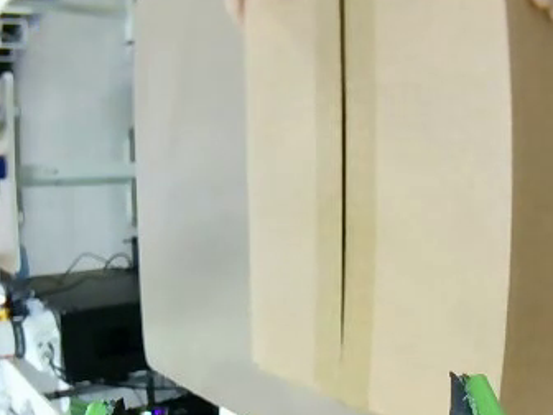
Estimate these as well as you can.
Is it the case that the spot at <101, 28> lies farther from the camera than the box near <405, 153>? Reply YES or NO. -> YES
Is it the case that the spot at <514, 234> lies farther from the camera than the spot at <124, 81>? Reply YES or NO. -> NO
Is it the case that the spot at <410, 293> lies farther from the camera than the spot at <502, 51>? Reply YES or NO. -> YES
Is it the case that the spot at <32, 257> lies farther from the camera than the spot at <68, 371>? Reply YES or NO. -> YES
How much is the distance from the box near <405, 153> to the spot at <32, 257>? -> 174.8 in
